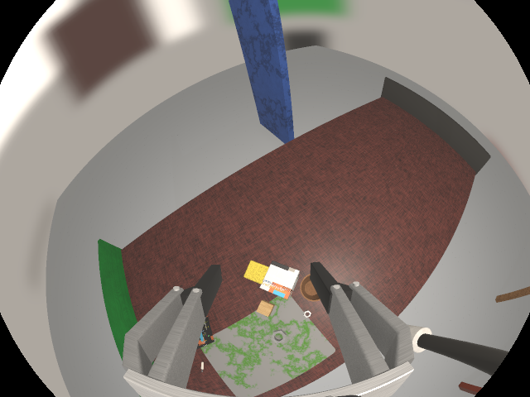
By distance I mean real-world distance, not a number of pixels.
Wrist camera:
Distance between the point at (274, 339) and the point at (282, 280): 9.6 inches
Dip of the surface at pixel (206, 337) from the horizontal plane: 90°
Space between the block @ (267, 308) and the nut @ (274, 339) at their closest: 2.0 inches
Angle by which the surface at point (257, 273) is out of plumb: 90°
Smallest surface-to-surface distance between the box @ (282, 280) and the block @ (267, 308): 1.5 inches
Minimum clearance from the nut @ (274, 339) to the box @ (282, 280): 4.1 inches
